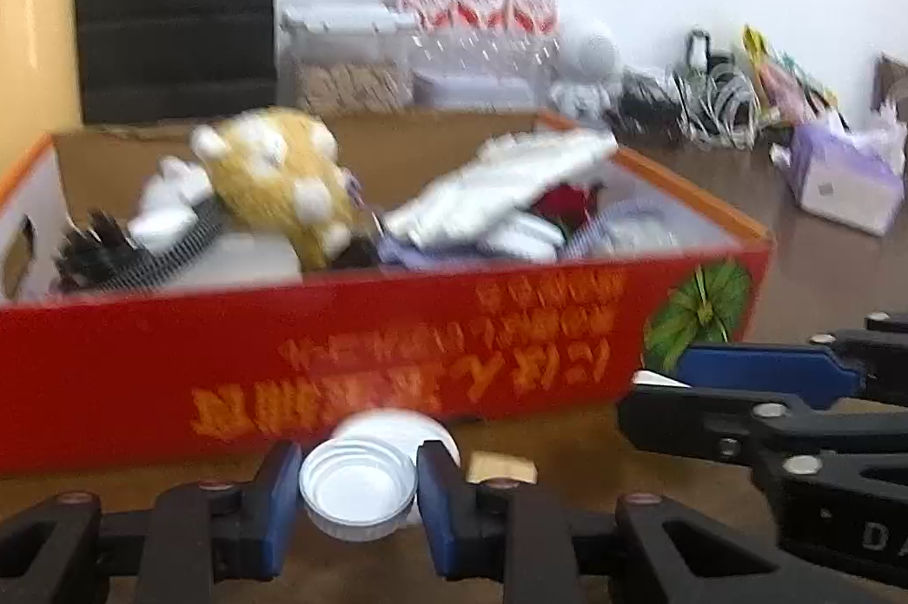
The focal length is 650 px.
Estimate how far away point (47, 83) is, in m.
0.406
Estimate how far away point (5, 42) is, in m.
0.367
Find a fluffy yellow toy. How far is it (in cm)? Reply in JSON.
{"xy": [270, 161], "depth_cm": 26.4}
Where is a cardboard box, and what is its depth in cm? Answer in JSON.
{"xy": [43, 381], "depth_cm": 18.5}
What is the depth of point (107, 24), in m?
0.501
